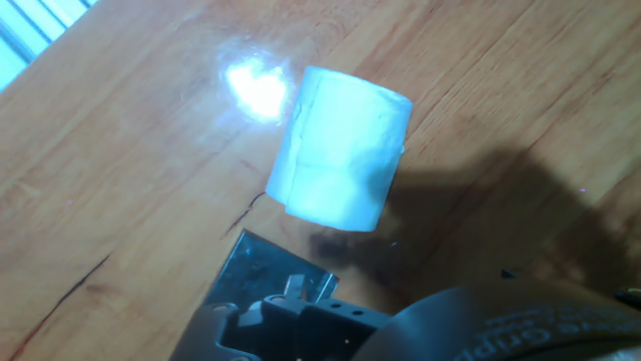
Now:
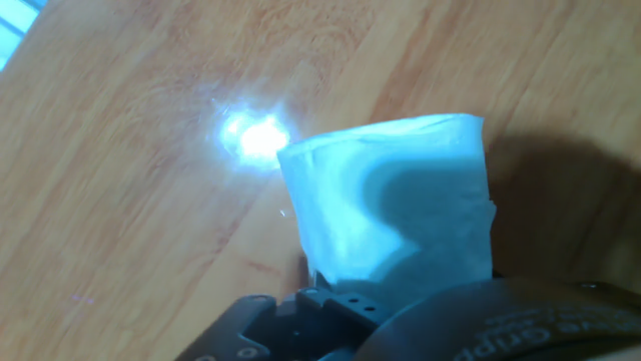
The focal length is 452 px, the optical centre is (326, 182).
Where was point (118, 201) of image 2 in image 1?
[166, 97]
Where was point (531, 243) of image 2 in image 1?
[424, 193]
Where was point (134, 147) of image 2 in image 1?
[184, 65]
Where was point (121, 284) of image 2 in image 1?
[155, 152]
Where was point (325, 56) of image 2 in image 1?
[323, 37]
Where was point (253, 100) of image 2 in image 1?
[270, 54]
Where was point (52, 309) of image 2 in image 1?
[106, 157]
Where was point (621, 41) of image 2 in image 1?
[516, 78]
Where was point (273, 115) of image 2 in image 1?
[280, 68]
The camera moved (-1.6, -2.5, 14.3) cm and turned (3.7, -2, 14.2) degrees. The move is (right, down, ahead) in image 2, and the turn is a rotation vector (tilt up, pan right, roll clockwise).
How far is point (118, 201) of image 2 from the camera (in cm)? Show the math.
Match in image 1: (166, 97)
Lens distortion: small
With the camera's turn undone = (166, 97) rotated by (-3.7, 2, -14.2) degrees = (172, 166)
Shift in x = 172 − 118 = 54 px
Pixels from centre = 172 − 326 = -154 px
Depth = (focal length × move right − pixels from centre × move ahead) ÷ shift = (452 × (-1.6) − (-154) × 14.3) ÷ 54 = (-723.2 − (-2202.2)) ÷ 54 = 1479 ÷ 54 = 27.4 cm
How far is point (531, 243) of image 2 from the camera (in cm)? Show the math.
Match in image 1: (424, 193)
Lens distortion: small
With the camera's turn undone = (424, 193) rotated by (-3.7, 2, -14.2) degrees = (444, 196)
Shift in x = 444 − 531 = -87 px
Pixels from centre = 444 − 326 = 118 px
Depth = (focal length × move right − pixels from centre × move ahead) ÷ shift = (452 × (-1.6) − 118 × 14.3) ÷ (-87) = (-723.2 − 1687.4) ÷ (-87) = -2410.6 ÷ (-87) = 27.7 cm
